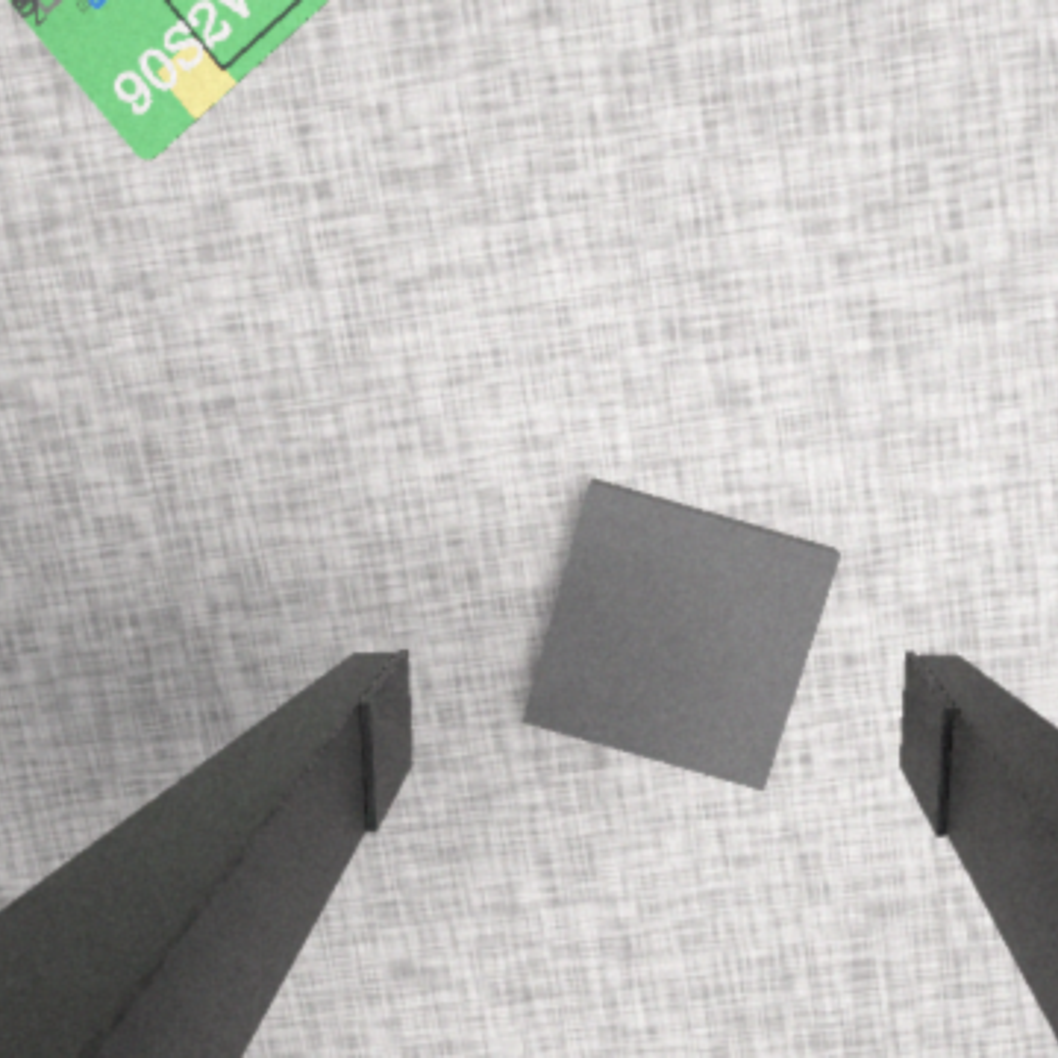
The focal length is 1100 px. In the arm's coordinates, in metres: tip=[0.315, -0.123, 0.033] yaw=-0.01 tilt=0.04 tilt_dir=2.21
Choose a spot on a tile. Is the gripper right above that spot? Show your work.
Tile: pixel (680, 633)
Where the gripper would land: (666, 565)
Offset right in the image ≈ 0.003 m
Offset up in the image ≈ -0.017 m
Image right, in the arm's axes = (cos(yaw), sin(yaw)) = (cos(-0.01), sin(-0.01)) = (1.000, -0.010)
Image up, in the arm's axes = (-sin(yaw), cos(yaw)) = (0.010, 1.000)
Move = offset right · image right + offset up · image up = 0.003 · (1.000, -0.010) + (-0.017) · (0.010, 1.000) = (0.003, -0.017) m
Target = tip + move = (0.315, -0.123) + (0.003, -0.017) = (0.318, -0.140) m
Length of the move = √(0.003² + (-0.017)²) = 0.017 m
Lined up (within 0.02 m)? 0.017 < 0.02, so yes
